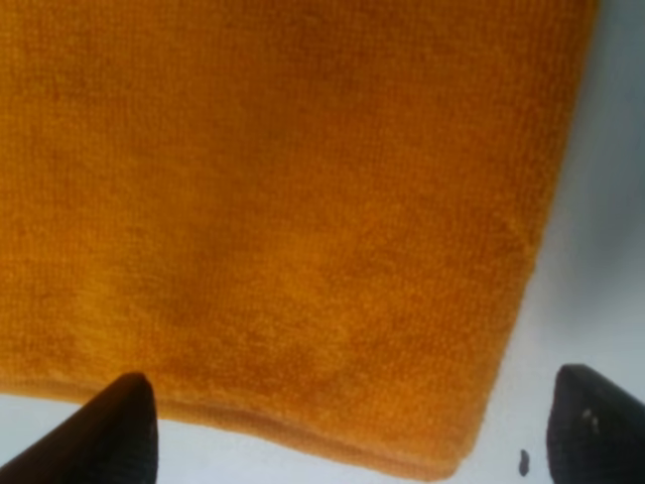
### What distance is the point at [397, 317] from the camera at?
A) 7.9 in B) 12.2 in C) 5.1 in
C

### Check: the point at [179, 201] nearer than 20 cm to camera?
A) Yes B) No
A

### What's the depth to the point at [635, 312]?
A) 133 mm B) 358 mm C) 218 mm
A

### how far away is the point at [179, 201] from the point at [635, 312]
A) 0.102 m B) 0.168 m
A

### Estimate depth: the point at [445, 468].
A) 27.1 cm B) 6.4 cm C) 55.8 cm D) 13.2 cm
D

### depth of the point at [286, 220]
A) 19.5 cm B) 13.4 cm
B

